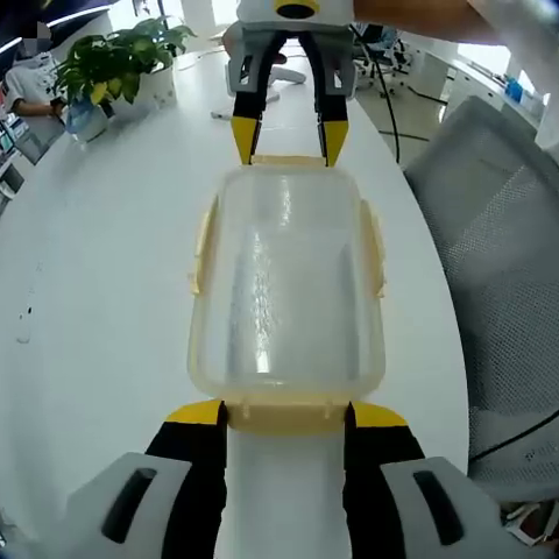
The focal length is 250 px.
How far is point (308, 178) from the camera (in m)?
0.17
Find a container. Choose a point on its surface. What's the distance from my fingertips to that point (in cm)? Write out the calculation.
Where the fingertips would meet: at (284, 382), depth ≈ 12.4 cm
Container: at (288, 282), depth ≈ 19.2 cm
Forward = object depth - fingertip depth = 19.2 - 12.4 = 6.8 cm
Right of the fingertips ≈ 0.2 cm
Down from the fingertips ≈ -5.4 cm
Straight-line distance = sqrt(forward^2 + right^2 + down^2) = sqrt(6.8^2 + 0.2^2 + (-5.4)^2) = 8.7 cm
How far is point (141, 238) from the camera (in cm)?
26.5
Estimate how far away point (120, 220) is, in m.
0.28
